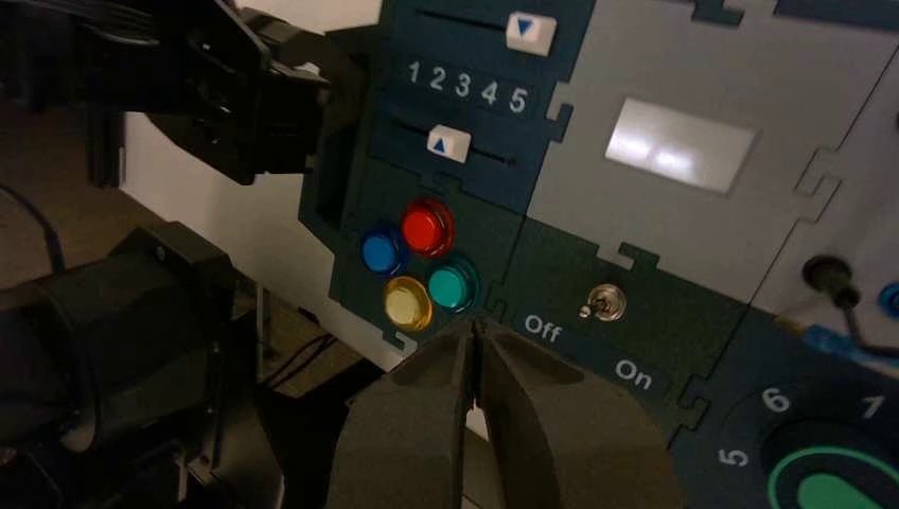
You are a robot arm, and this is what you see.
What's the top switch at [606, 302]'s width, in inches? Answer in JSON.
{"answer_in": 0.7}

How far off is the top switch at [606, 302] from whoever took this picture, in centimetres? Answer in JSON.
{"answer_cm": 20.3}

